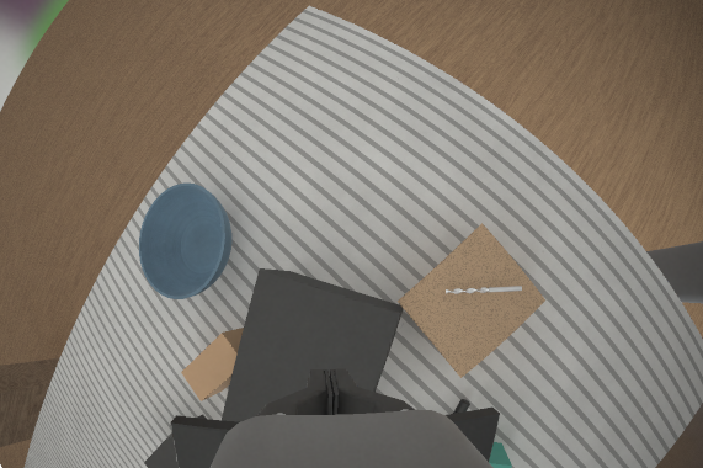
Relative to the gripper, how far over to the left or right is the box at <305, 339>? 1.0 cm to the left
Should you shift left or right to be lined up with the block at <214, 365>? left
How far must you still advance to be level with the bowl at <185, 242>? 20.3 cm
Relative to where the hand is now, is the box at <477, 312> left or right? right
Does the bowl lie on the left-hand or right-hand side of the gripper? left
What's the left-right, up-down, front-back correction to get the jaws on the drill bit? 11.6 cm to the right, 3.5 cm up, 6.4 cm forward
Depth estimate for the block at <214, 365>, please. 27.7 cm
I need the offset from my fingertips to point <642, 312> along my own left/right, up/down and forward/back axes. 30.3 cm to the right, 0.5 cm up, 4.7 cm forward
